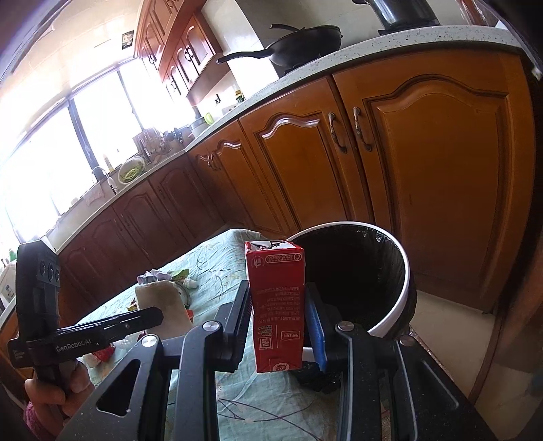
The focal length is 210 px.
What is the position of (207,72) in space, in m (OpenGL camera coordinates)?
(-0.494, 1.167, -1.128)

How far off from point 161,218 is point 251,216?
0.75m

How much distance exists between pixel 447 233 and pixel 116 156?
2.40 metres

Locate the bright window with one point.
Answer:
(85, 136)

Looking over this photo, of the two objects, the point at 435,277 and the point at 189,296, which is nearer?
the point at 189,296

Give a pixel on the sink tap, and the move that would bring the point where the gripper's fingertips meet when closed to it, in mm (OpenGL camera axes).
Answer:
(111, 182), offset (-1475, 488, -1282)

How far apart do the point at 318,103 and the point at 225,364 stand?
545 mm

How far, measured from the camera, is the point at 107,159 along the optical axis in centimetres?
141.9

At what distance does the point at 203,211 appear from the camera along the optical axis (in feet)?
5.27

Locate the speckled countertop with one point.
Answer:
[305, 73]

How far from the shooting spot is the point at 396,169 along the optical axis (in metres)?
0.42

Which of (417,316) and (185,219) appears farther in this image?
(185,219)

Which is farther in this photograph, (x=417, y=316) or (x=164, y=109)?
(x=164, y=109)

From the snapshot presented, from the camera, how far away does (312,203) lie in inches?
29.35

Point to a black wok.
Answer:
(305, 42)

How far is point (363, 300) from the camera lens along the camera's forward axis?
28.4 cm

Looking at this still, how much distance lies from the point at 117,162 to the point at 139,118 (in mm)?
554

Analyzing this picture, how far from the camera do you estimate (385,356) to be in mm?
66

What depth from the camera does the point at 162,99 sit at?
66.38 inches

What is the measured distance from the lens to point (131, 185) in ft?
4.06

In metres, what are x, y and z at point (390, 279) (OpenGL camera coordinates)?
(0.150, -0.062, -0.239)
